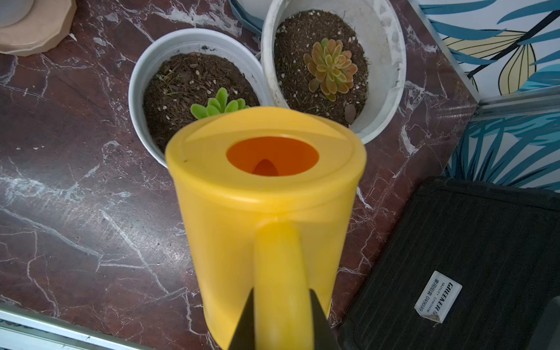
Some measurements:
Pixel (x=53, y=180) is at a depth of 26.8 cm.
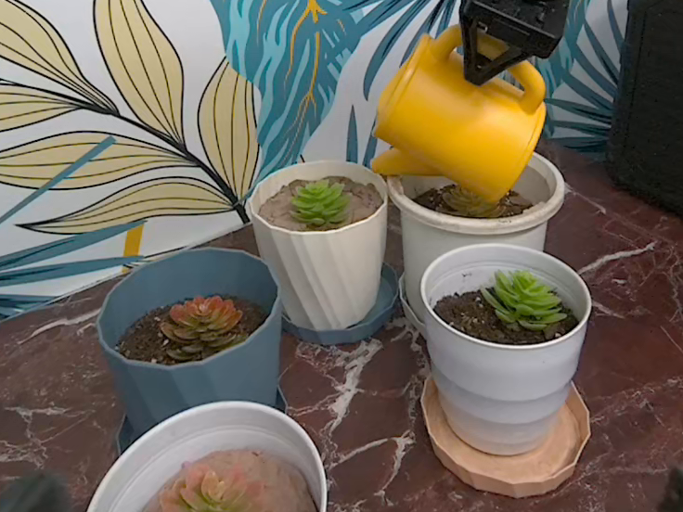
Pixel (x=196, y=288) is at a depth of 55.8 cm.
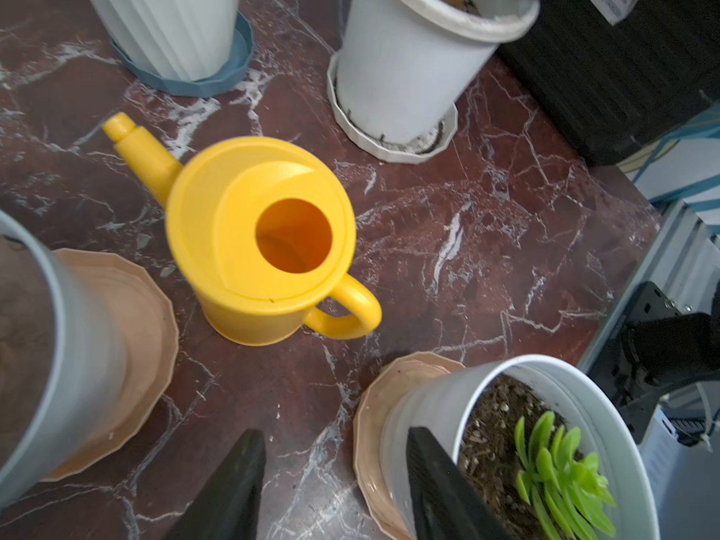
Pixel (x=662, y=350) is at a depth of 34.0 cm.
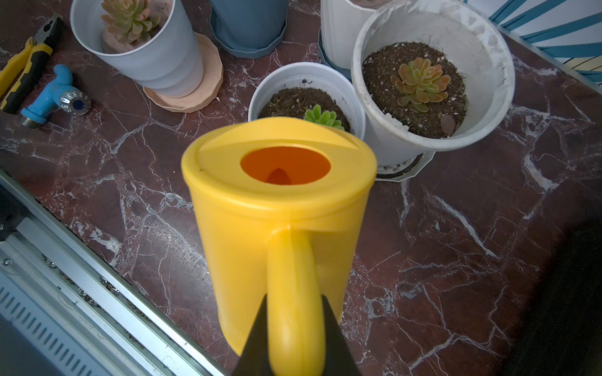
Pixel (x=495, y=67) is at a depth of 22.8 cm.
